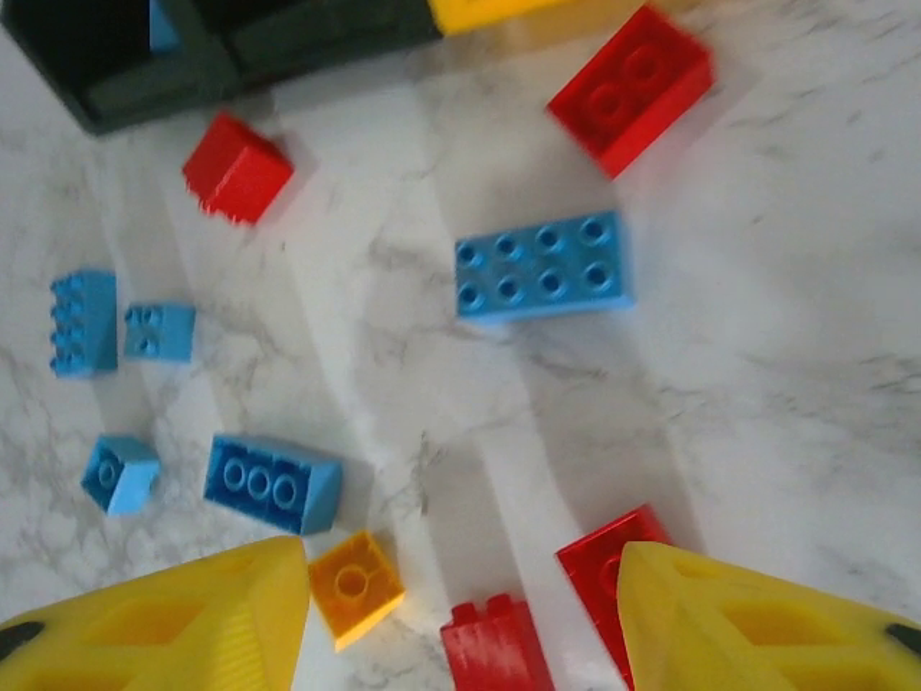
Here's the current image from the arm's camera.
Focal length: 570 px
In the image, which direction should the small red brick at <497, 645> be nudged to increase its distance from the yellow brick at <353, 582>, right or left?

Right

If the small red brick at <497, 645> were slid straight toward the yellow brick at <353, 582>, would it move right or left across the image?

Left

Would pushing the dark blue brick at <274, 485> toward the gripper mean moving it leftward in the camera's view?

No

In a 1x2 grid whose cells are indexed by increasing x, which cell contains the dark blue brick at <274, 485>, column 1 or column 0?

Column 0

